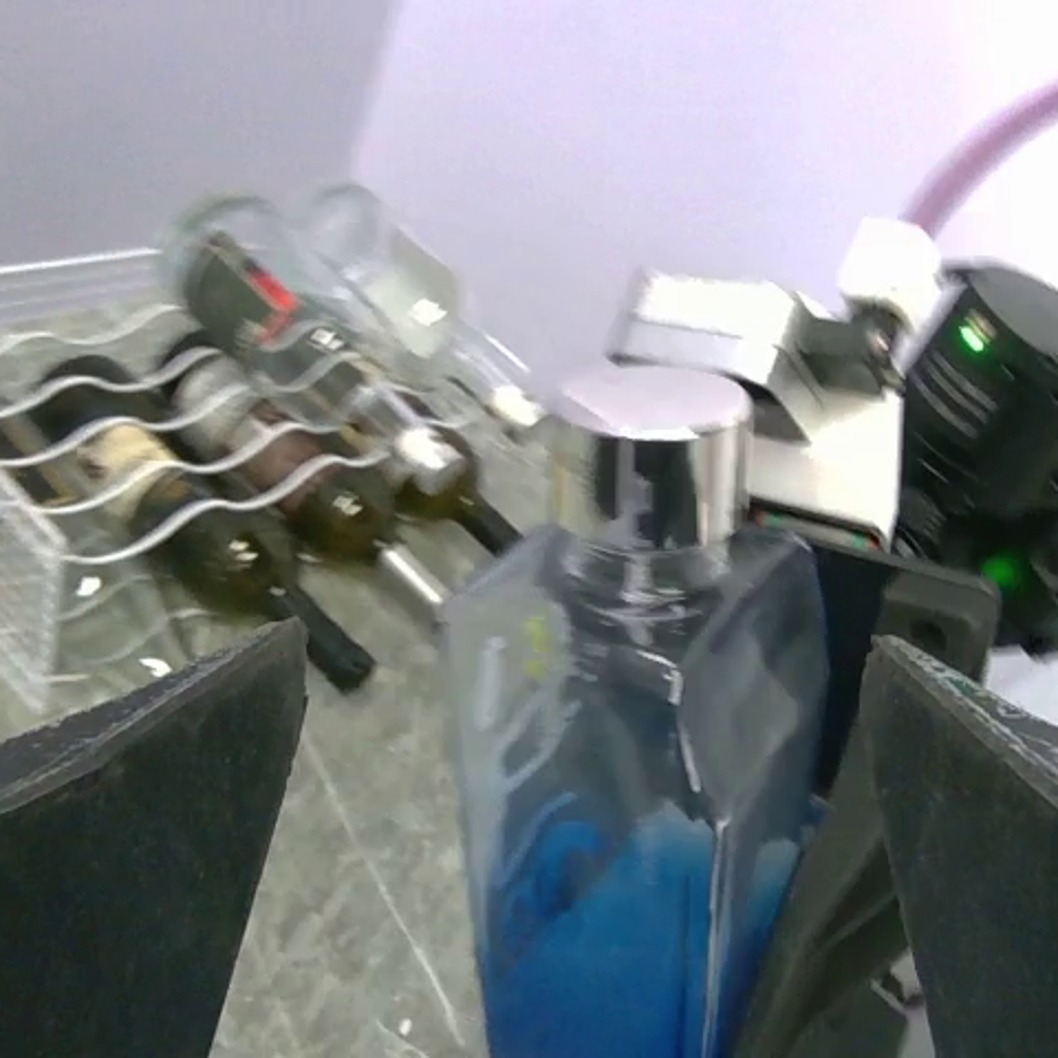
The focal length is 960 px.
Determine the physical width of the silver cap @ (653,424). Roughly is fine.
0.03 m, roughly.

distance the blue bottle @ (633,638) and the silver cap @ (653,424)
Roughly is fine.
My estimate is 0.03 m.

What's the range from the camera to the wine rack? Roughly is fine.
I'd estimate 0.47 m.

